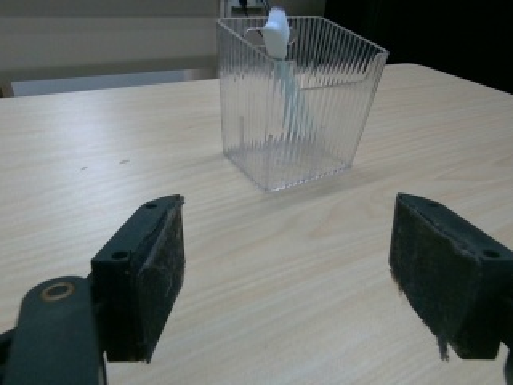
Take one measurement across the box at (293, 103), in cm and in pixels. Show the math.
Real size ≈ 12.6 cm
Opposite edges: (220, 81), (364, 126)
Size in the image = √((364 - 220)² + (126 - 81)²) = 151 px
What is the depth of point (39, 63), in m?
1.317
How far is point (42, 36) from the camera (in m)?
1.274
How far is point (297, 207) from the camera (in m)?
0.269
